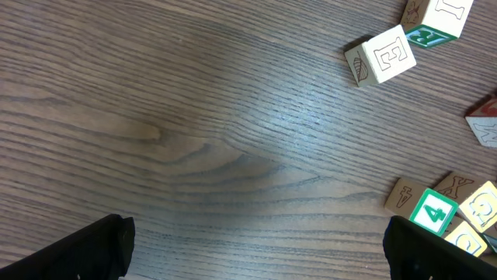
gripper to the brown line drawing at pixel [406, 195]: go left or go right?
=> Right, I think.
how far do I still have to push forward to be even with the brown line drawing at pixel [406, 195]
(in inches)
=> About 3.4 inches.
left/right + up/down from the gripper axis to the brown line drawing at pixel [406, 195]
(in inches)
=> Move 4.9 inches right and 2.1 inches down.
